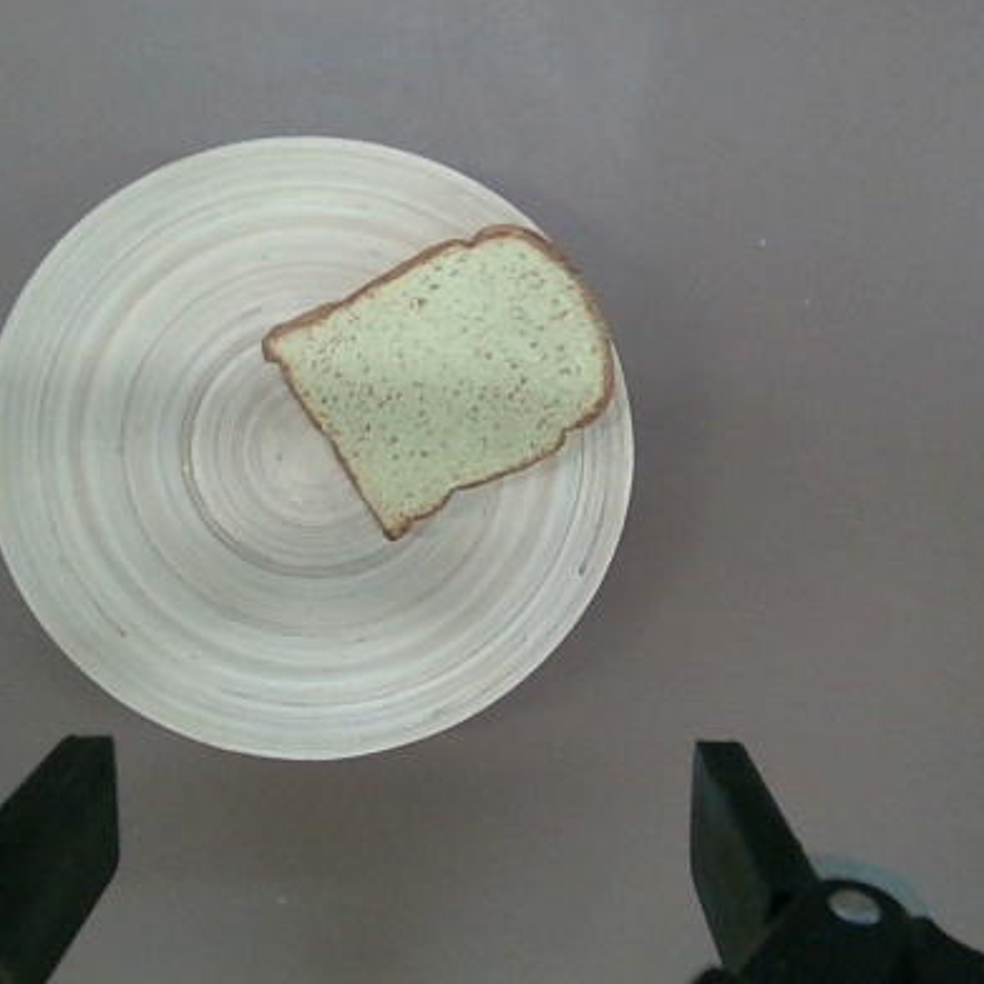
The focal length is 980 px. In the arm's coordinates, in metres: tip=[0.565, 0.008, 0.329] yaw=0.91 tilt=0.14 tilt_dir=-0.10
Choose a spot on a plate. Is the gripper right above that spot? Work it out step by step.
Plate: pixel (192, 544)
Going straight down, the gripper lands at: (399, 393)
Offset right in the image ≈ -0.105 m
Offset up in the image ≈ -0.079 m
Image right, in the arm's axes = (cos(yaw), sin(yaw)) = (cos(0.91), sin(0.91)) = (0.614, 0.790)
Image up, in the arm's axes = (-sin(yaw), cos(yaw)) = (-0.790, 0.614)
Move = offset right × image right + offset up × image up = -0.105 × (0.614, 0.790) + (-0.079) × (-0.790, 0.614) = (-0.002, -0.131) m
New position = tip + move = (0.565, 0.008) + (-0.002, -0.131) = (0.563, -0.123) m
Distance to move = √((-0.002)² + (-0.131)²) = 0.131 m
Lined up (within 0.02 m)? 0.131 ≥ 0.02, so no
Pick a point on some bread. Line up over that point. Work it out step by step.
Bread: pixel (454, 368)
Going straight down, the gripper lands at: (399, 393)
Offset right in the image ≈ 0.025 m
Offset up in the image ≈ 0.012 m
Image right, in the arm's axes = (cos(yaw), sin(yaw)) = (cos(0.91), sin(0.91)) = (0.614, 0.790)
Image up, in the arm's axes = (-sin(yaw), cos(yaw)) = (-0.790, 0.614)
Move = offset right × image right + offset up × image up = 0.025 × (0.614, 0.790) + 0.012 × (-0.790, 0.614) = (0.006, 0.027) m
New position = tip + move = (0.565, 0.008) + (0.006, 0.027) = (0.571, 0.035) m
Distance to move = √(0.006² + 0.027²) = 0.028 m
Lined up to begin with (within 0.02 m)? 0.028 ≥ 0.02, so no
